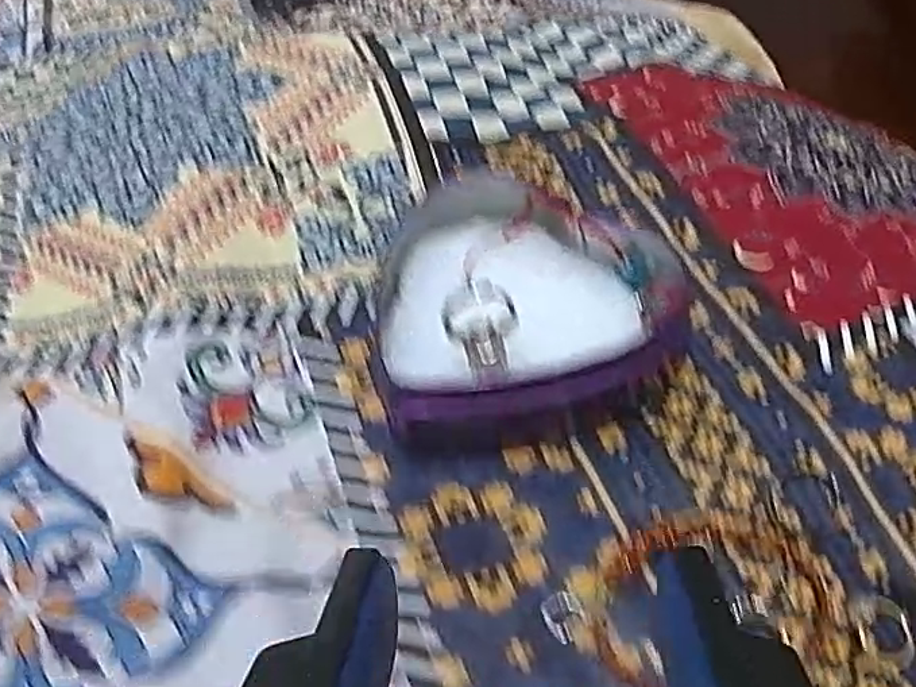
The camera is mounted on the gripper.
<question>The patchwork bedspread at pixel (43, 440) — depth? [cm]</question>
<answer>22.2 centimeters.</answer>
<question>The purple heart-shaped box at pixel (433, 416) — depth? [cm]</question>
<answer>23.3 centimeters.</answer>
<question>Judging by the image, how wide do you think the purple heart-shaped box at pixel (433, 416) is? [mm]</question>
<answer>93 millimeters.</answer>
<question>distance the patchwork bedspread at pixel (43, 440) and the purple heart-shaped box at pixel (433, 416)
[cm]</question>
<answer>12.2 centimeters.</answer>
